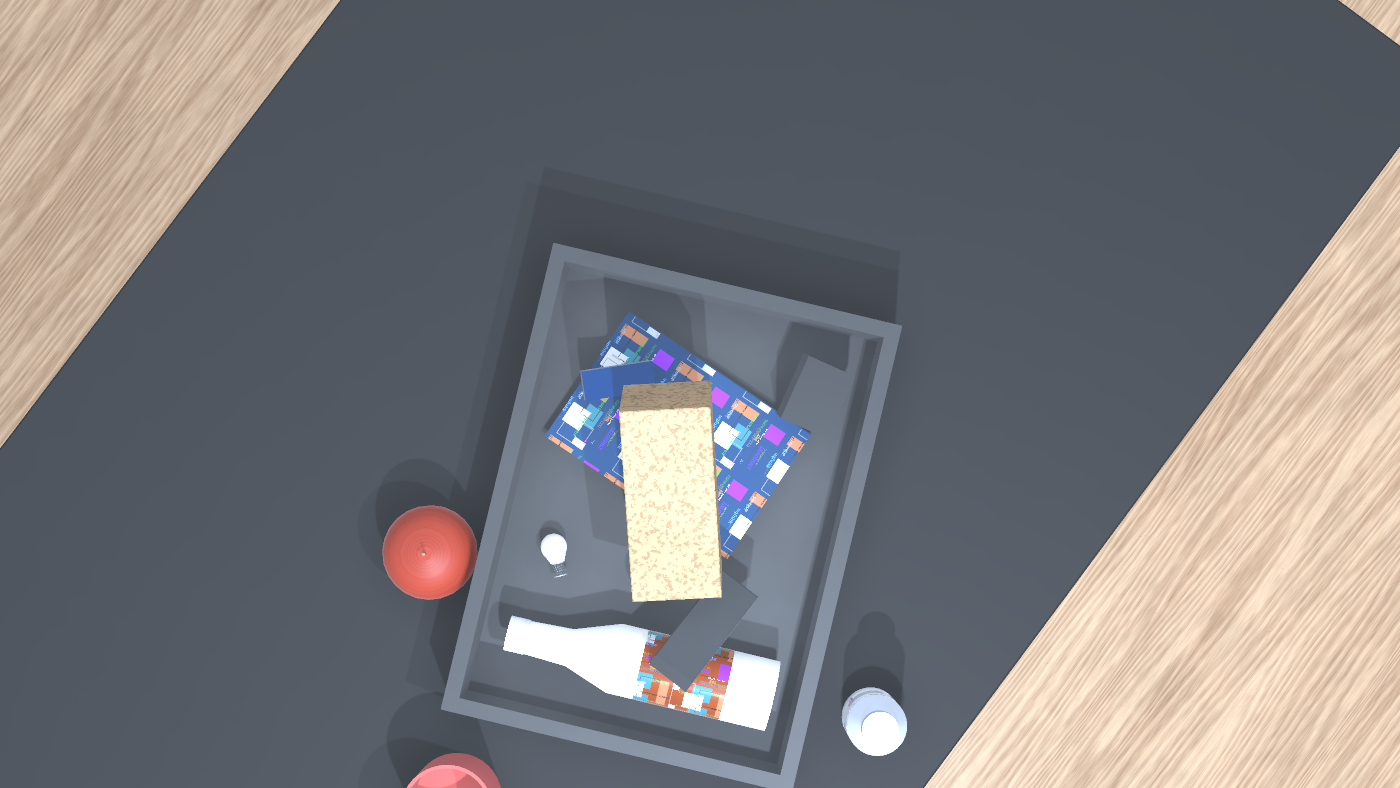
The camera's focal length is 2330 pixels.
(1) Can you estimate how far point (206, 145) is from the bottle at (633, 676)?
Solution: 1.08m.
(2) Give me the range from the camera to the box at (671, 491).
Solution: 1.86m.
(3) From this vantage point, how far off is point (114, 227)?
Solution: 2.73m.
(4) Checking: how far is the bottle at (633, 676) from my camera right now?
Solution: 1.95m.
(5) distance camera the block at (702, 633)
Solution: 1.93m.
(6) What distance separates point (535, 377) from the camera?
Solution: 1.94m.
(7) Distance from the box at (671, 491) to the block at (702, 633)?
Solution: 0.14m.
